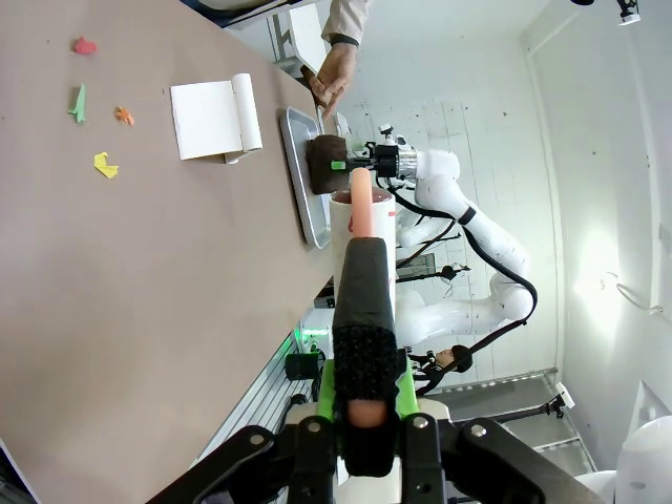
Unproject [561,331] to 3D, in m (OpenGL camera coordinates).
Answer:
(2.516, -0.820, -3.700)

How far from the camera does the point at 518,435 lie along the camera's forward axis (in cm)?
318.4

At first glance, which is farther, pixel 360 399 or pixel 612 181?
pixel 612 181

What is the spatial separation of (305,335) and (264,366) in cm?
55.4

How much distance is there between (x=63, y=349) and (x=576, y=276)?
3.85 meters

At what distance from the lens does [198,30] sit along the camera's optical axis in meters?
0.51

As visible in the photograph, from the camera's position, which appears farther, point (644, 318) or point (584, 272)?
point (584, 272)

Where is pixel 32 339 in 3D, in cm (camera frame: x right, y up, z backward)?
(-22.7, -6.1, -21.6)

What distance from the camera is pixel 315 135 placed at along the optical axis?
113.2 cm

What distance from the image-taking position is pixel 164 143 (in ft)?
1.37

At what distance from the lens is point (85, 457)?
0.23m

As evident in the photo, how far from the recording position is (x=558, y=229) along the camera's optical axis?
3.53 m

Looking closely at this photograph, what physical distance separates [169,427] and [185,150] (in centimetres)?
33.3

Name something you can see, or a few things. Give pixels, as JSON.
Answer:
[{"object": "peach rod", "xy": [362, 206]}]

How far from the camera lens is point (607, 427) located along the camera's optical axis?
2446 mm

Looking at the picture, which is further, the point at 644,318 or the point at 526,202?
the point at 526,202

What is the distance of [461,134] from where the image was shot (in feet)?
11.93

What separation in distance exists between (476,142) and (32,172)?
12.931ft
